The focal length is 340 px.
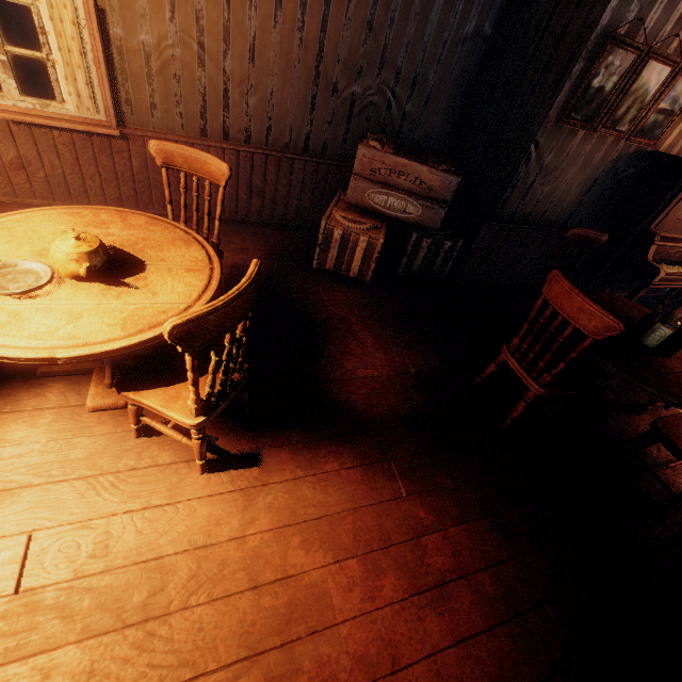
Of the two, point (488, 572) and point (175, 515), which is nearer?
point (175, 515)

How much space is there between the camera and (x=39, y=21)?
2.75 meters

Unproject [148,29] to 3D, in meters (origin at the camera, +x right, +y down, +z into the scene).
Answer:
(-1.66, -2.69, 2.94)

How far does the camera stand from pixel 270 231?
4277 mm

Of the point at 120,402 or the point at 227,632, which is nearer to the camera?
the point at 227,632

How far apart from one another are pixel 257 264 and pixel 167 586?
157 cm

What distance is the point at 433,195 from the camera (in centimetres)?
355

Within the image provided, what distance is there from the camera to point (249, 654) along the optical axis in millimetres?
1515

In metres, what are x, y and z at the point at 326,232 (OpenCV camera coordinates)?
(-0.15, -1.13, 3.57)

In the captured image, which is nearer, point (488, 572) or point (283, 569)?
point (283, 569)

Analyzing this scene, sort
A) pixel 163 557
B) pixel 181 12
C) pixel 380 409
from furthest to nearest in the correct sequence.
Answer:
pixel 181 12 > pixel 380 409 > pixel 163 557

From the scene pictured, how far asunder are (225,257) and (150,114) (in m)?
1.50

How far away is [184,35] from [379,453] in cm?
393

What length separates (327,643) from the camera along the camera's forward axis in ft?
5.26

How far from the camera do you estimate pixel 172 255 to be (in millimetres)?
2123

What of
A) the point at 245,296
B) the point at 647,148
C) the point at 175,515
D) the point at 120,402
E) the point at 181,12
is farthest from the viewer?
the point at 647,148

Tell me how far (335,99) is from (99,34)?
213 centimetres

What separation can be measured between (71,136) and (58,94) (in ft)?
1.09

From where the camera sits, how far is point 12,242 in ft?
6.15

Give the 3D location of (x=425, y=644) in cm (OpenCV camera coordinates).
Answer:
(42, 150, 168)

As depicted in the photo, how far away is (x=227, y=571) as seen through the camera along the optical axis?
171cm

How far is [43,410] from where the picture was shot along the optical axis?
6.78ft

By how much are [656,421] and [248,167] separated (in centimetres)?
447
